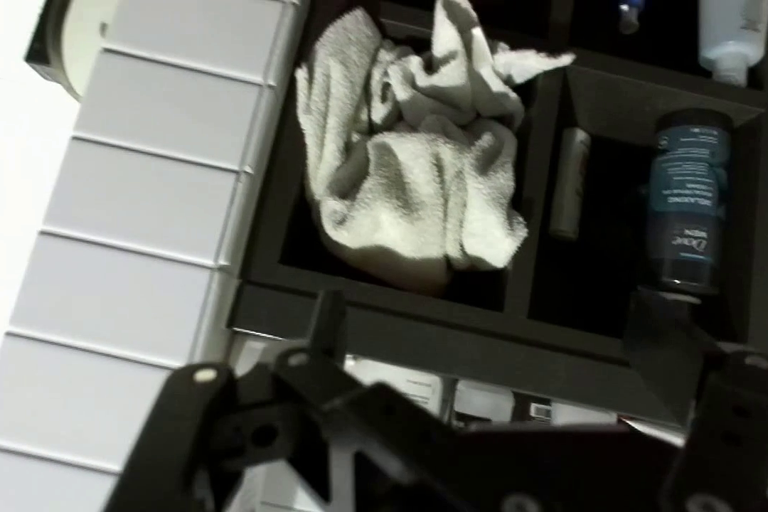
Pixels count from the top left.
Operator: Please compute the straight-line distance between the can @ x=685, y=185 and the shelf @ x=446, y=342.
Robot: 10.4in
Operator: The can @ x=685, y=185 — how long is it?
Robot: 6.7in
